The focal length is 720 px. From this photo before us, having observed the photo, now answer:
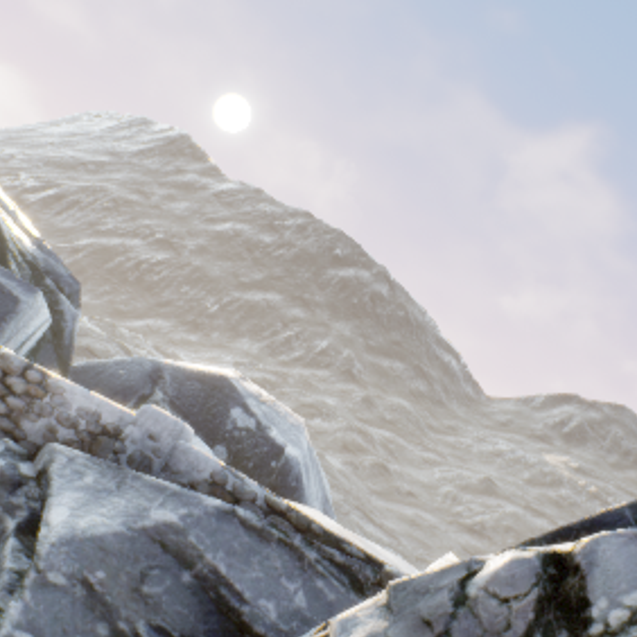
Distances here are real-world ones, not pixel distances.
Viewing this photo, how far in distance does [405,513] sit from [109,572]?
45.4 m

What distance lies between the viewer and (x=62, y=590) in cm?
792

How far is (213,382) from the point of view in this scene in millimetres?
20790

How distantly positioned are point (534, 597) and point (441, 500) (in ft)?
184

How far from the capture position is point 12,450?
10209mm

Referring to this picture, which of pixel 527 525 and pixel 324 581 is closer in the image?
pixel 324 581

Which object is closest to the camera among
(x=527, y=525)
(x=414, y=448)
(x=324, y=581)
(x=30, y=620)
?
(x=30, y=620)

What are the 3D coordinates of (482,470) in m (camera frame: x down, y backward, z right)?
(15.40, -73.45, 16.90)

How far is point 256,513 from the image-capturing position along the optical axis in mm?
9723

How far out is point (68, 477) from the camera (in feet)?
30.1

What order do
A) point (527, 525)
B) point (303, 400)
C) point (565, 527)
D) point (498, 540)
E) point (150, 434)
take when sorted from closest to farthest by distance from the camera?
point (565, 527), point (150, 434), point (498, 540), point (527, 525), point (303, 400)

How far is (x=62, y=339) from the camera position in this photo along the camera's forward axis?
19.9 metres

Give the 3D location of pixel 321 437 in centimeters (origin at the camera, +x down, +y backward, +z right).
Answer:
(961, -5980, 53)

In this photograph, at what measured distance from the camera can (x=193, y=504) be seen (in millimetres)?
8827

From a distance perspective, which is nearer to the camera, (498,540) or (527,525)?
(498,540)

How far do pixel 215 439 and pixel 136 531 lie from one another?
37.5 ft

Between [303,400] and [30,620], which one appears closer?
[30,620]

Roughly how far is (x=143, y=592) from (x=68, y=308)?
13.0 m

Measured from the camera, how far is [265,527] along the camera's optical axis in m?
8.89

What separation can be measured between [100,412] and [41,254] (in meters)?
10.5

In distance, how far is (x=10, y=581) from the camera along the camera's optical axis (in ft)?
26.9

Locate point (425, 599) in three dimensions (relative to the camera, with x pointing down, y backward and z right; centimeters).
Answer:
(216, -567, 85)

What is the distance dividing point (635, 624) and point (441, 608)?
54.3 inches
